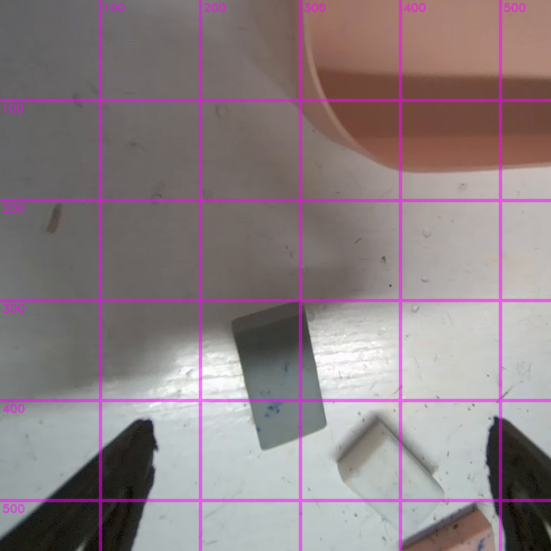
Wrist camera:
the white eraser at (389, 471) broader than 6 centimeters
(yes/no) no
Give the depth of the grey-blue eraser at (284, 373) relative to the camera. 11.8 centimeters
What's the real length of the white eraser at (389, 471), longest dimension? 4.8 centimeters
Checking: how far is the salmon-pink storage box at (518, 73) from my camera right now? 12.7 centimeters
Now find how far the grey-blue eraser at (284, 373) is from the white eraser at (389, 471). 6.3 centimeters
